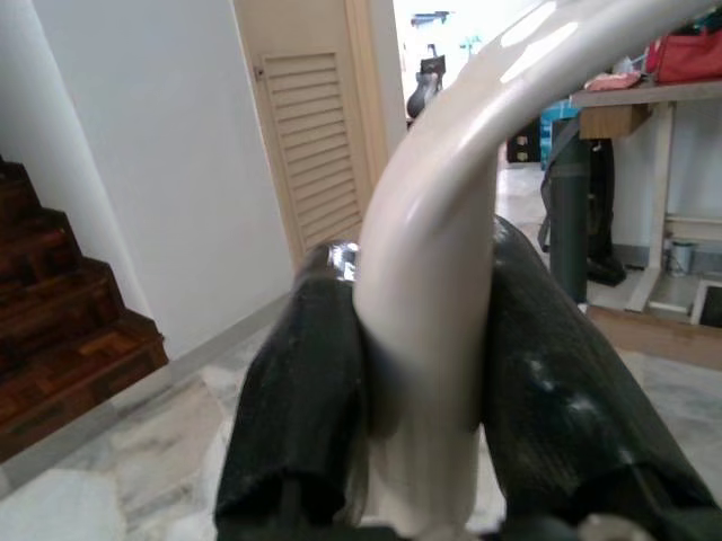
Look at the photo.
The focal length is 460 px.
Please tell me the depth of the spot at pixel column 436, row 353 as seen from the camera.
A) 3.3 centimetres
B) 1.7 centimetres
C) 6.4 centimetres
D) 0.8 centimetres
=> C)
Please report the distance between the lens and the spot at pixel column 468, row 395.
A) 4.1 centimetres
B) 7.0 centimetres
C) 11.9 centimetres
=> B)
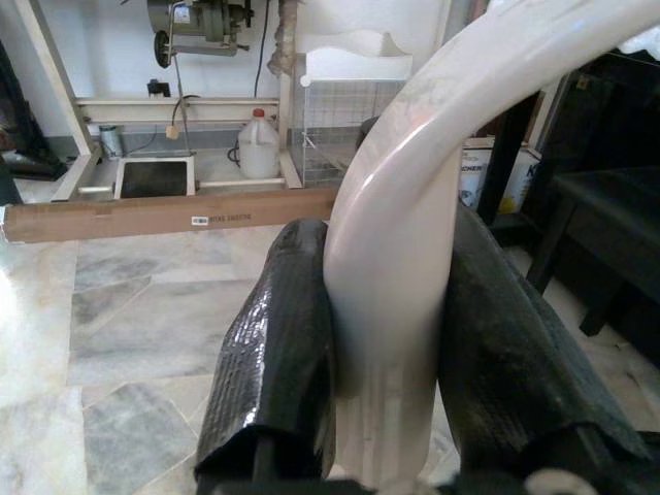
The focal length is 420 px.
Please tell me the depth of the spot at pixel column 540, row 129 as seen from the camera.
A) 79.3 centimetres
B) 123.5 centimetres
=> B)
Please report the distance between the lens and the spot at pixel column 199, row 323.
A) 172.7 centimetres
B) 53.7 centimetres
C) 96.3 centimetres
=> C)
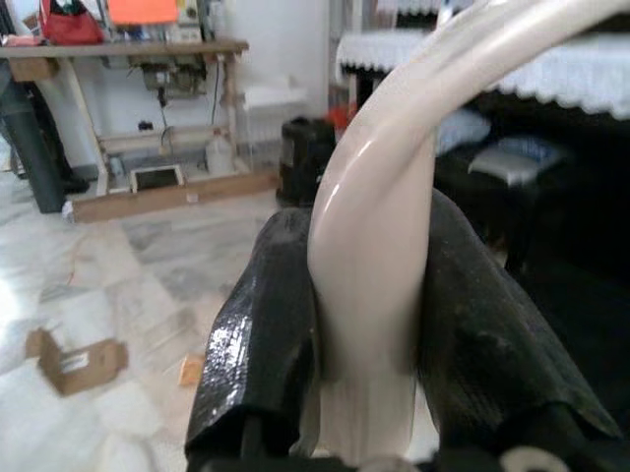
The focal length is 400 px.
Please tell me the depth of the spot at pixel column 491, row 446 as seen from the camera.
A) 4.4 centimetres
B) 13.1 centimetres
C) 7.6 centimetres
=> C)
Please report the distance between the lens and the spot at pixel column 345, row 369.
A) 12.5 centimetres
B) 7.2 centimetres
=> B)
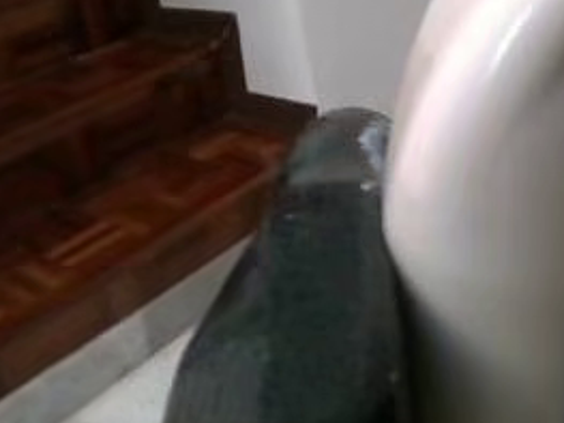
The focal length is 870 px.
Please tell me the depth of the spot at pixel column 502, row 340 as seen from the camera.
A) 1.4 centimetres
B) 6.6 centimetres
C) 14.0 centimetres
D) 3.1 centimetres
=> B)
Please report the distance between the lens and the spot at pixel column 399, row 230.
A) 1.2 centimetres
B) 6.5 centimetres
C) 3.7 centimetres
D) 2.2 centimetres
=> B)
